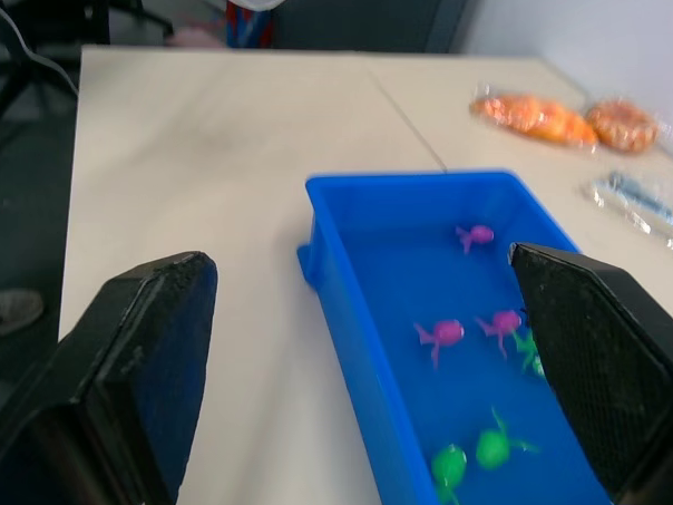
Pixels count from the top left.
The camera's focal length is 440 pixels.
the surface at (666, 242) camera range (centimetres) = 51.1
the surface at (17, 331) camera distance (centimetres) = 98.7
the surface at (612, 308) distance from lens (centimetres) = 6.6
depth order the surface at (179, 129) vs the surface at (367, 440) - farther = surface at (179, 129)
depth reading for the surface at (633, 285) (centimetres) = 6.9
